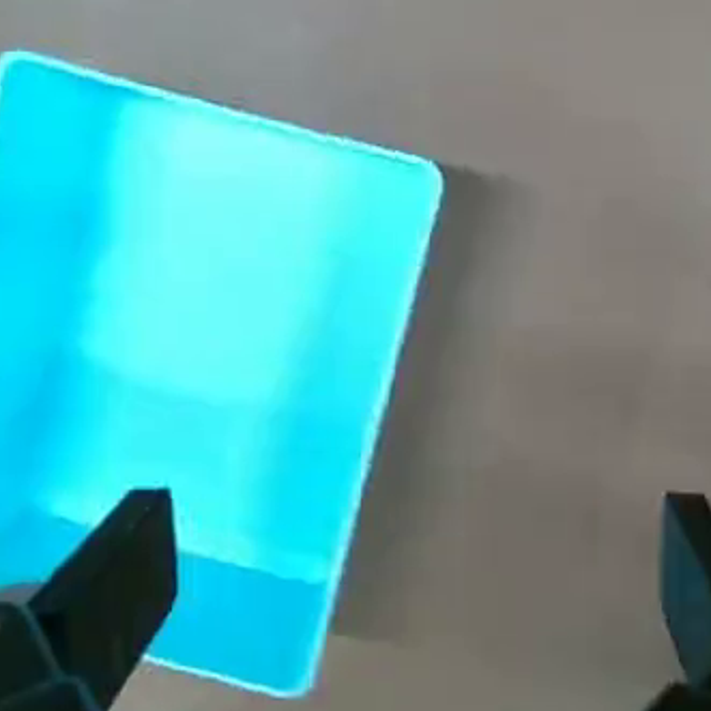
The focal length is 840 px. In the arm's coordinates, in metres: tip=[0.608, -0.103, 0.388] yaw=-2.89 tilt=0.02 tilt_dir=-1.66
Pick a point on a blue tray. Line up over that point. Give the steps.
Blue tray: pixel (185, 282)
Where the gripper would land: (461, 248)
Gap right in the image ≈ -0.180 m
Gap up in the image ≈ -0.022 m
Image right, in the arm's axes = (cos(yaw), sin(yaw)) = (cos(-2.89), sin(-2.89)) = (-0.969, -0.249)
Image up, in the arm's axes = (-sin(yaw), cos(yaw)) = (0.249, -0.969)
Move = gap right · image right + gap up · image up = -0.180 · (-0.969, -0.249) + (-0.022) · (0.249, -0.969) = (0.169, 0.066) m
Target = tip + move = (0.608, -0.103) + (0.169, 0.066) = (0.777, -0.037) m
Length of the move = √(0.169² + 0.066²) = 0.181 m
Lined up before the move (within 0.02 m)? 0.181 ≥ 0.02, so no
